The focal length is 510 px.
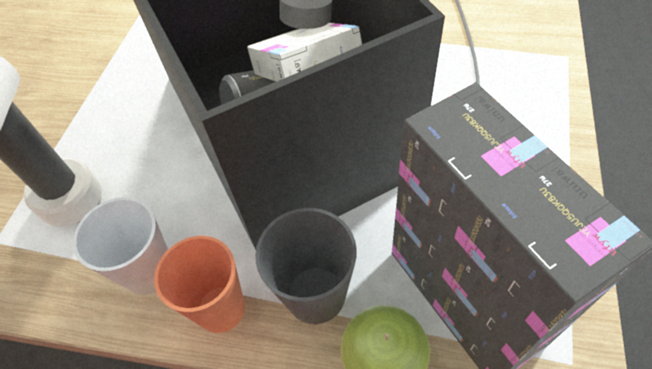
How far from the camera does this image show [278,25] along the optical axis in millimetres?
700

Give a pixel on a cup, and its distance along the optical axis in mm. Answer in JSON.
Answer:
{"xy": [201, 283], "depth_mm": 495}

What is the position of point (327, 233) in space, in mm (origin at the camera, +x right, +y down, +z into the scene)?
(2, 44, 464)

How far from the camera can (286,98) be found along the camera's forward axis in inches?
14.68

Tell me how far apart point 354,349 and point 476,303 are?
10.4 cm

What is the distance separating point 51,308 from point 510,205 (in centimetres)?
45.7

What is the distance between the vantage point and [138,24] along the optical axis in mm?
750

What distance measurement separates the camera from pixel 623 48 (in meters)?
1.751

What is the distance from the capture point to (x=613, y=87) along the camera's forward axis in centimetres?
166.2

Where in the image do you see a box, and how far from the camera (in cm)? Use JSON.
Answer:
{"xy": [502, 230], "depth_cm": 30.1}

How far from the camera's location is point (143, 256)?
17.75 inches

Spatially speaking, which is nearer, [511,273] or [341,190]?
[511,273]

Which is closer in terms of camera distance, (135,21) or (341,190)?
(341,190)

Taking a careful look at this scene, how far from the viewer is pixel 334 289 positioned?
405mm

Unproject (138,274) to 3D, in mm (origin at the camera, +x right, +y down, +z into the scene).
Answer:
(-172, 83, 468)

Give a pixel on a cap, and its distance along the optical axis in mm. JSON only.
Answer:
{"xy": [305, 13], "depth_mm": 485}

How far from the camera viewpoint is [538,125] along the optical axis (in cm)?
60.1

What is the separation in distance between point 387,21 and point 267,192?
0.190m

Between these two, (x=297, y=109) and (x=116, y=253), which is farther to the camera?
(x=116, y=253)

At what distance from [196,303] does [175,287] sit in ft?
0.154
